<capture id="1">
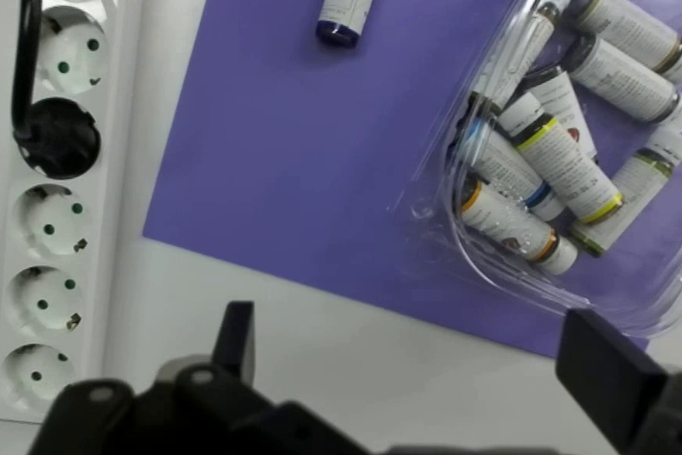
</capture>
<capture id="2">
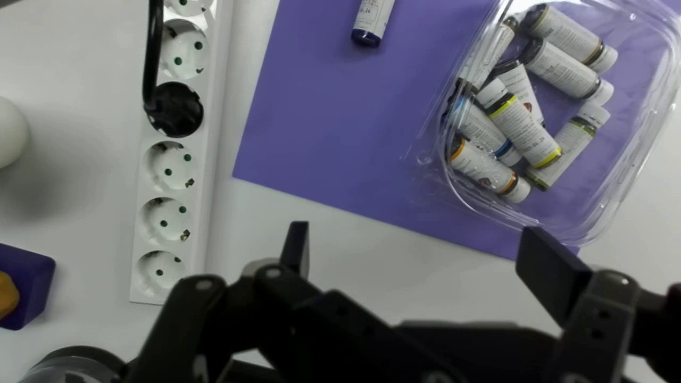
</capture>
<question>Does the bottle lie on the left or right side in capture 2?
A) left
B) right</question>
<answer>B</answer>
